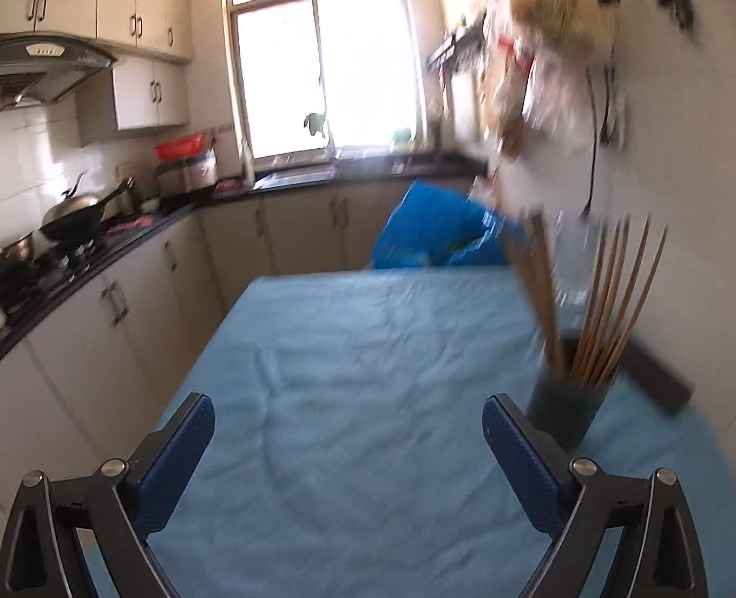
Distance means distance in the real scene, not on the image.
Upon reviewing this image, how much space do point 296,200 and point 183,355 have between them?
0.892 meters

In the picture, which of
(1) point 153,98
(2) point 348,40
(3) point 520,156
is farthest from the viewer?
(2) point 348,40

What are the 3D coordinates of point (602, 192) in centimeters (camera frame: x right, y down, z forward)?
(55.4, -24.8, 61.1)

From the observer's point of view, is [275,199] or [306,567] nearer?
[306,567]

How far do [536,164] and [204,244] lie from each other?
1.555 meters

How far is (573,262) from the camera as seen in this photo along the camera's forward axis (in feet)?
1.631

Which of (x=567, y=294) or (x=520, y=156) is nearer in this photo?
(x=567, y=294)

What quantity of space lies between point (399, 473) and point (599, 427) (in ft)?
0.768

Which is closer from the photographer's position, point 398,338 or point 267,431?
point 267,431

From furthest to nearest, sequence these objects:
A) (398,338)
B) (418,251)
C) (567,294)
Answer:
(418,251) → (567,294) → (398,338)

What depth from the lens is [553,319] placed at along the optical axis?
24.9 cm

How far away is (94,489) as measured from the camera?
4.8cm

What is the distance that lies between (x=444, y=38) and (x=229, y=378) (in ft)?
6.941

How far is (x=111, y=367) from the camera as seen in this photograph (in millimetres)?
847

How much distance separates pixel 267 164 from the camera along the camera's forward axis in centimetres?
197.6

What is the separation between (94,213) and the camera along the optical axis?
927 mm

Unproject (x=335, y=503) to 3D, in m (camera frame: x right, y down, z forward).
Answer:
(-0.027, 0.183, 0.256)

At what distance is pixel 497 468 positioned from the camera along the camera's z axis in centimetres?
27.4

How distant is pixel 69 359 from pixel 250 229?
107.5 centimetres

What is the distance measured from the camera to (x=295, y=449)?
0.312m

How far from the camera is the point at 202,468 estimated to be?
282 mm

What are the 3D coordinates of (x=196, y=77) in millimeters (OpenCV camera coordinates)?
(-1084, -1445, 1588)

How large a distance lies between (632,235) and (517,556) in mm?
647
